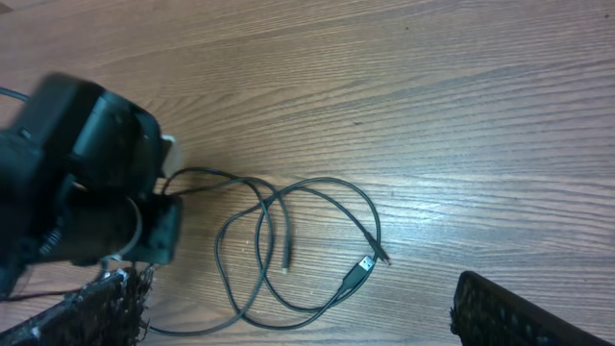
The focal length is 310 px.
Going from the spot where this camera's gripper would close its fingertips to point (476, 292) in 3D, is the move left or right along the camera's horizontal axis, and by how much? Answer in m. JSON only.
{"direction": "right", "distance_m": 0.046}

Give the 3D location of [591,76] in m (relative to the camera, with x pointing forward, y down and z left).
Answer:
(0.306, -0.094, -0.283)

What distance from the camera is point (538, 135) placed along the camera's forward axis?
0.31 metres

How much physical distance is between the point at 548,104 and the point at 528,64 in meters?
0.05

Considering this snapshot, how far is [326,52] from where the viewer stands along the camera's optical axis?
408 millimetres

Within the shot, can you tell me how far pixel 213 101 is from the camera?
449 mm

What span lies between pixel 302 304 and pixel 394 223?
0.443ft

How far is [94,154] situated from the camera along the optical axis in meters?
0.20

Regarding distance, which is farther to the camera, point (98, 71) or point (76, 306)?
point (98, 71)

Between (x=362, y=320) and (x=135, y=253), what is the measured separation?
0.23m

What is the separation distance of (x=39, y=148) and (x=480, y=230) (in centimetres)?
36.0

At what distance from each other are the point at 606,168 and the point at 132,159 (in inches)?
16.06

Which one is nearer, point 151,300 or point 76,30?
point 151,300

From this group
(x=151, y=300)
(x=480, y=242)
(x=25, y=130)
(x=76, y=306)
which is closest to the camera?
(x=76, y=306)

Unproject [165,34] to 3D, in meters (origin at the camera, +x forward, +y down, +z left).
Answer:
(0.515, -0.228, 0.231)

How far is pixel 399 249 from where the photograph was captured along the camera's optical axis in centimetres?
32.6

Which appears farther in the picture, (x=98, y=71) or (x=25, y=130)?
(x=98, y=71)

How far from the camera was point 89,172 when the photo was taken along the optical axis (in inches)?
7.95

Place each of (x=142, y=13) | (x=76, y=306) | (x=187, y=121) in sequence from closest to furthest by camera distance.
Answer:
(x=76, y=306), (x=187, y=121), (x=142, y=13)

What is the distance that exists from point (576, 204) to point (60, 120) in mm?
417

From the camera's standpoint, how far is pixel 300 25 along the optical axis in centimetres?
43.3

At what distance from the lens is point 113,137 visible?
209mm

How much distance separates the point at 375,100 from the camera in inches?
14.63

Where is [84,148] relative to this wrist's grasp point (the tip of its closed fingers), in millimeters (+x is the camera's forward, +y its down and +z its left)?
(103, -50, 141)

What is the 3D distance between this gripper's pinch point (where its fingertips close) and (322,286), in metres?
0.26

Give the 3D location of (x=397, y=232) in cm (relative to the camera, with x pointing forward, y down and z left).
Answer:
(33.0, 6.4, -9.8)

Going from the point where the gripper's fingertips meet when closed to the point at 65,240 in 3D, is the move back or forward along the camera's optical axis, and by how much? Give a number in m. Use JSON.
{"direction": "forward", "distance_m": 0.102}
